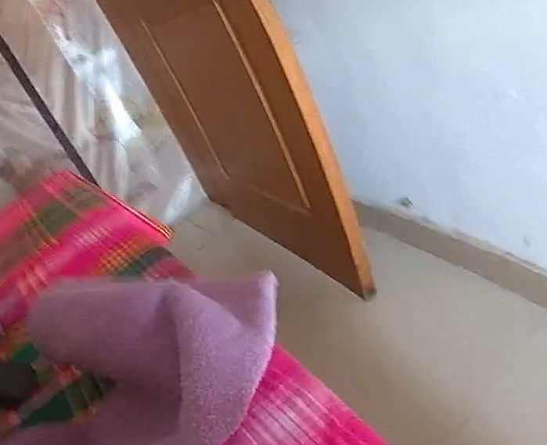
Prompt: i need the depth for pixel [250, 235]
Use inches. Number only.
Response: 67.8

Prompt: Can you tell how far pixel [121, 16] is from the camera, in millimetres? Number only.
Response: 1547

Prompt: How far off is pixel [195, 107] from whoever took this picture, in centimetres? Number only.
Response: 153.7

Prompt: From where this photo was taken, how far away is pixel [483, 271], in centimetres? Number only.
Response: 115.9

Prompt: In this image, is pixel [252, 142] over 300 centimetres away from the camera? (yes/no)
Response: No

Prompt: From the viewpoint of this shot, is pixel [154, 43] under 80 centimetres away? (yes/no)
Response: No

